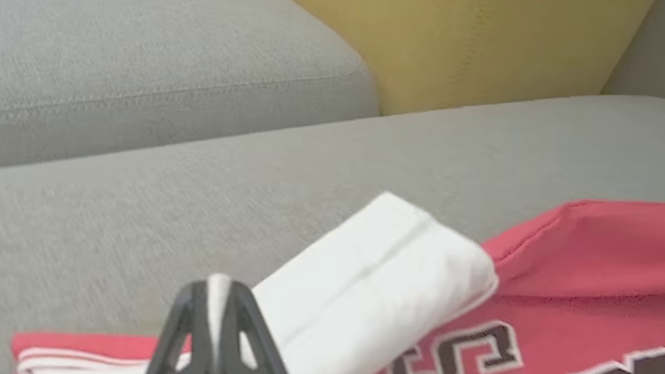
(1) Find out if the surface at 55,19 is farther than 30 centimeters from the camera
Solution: yes
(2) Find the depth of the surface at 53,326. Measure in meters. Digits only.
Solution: 0.20
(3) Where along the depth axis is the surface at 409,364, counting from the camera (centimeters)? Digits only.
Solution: 22
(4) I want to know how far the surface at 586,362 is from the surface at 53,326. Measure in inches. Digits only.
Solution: 9
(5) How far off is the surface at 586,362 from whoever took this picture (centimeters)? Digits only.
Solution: 25
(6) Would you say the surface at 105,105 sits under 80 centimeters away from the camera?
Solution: yes
